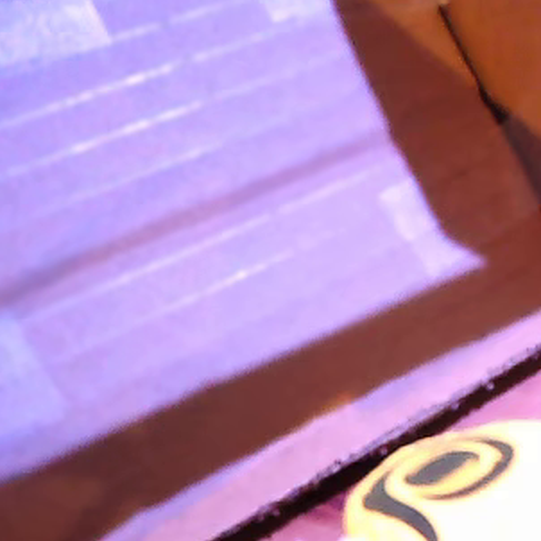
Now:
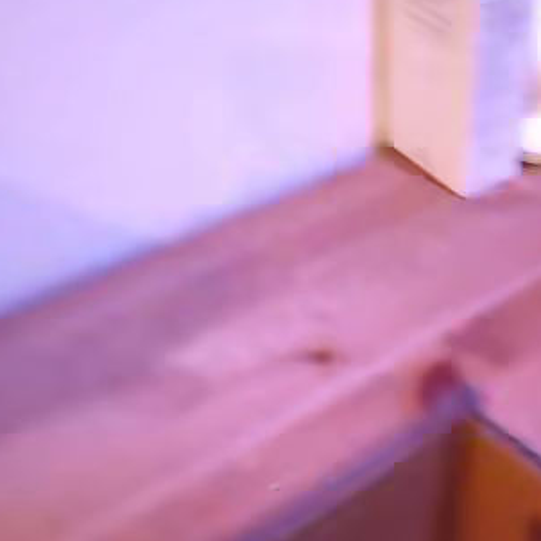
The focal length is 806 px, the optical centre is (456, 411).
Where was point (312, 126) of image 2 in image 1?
out of view
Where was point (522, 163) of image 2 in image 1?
out of view
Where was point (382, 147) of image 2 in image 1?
out of view
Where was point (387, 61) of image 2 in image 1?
out of view
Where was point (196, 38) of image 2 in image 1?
out of view
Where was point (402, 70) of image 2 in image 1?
out of view
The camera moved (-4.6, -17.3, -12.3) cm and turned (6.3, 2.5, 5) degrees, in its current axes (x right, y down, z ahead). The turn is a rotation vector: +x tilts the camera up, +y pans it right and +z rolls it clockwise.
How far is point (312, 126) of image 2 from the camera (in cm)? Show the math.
Match in image 1: out of view, so can't triangulate
Depth ≈ 56.9 cm
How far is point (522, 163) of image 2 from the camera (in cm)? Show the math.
Match in image 1: out of view, so can't triangulate
Depth ≈ 62.3 cm
